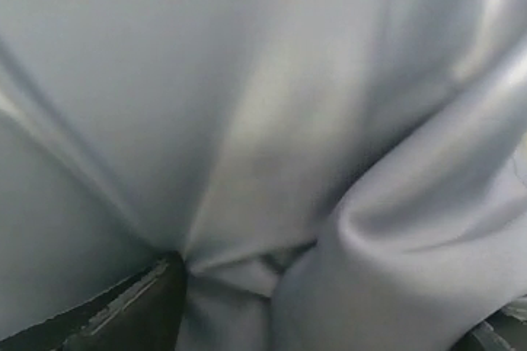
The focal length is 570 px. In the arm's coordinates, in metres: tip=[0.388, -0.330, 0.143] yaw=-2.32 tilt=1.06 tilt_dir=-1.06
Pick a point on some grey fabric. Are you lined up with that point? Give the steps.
Grey fabric: at (274, 67)
Going straight down, the gripper lands at: (299, 273)
Gap right in the picture: about -0.014 m
Gap up in the picture: about 0.049 m
Picture right, in the arm's axes = (cos(yaw), sin(yaw)) = (cos(-2.32), sin(-2.32)) = (-0.681, -0.732)
Picture up, in the arm's axes = (-sin(yaw), cos(yaw)) = (0.732, -0.681)
Move = gap right * picture right + gap up * picture up = -0.014 * (-0.681, -0.732) + 0.049 * (0.732, -0.681) = (0.045, -0.023) m
Target = tip + move = (0.388, -0.330) + (0.045, -0.023) = (0.433, -0.353) m
Length of the move = sqrt(0.045^2 + (-0.023)^2) = 0.051 m
Lined up (within 0.02 m)? 0.051 >= 0.02, so no
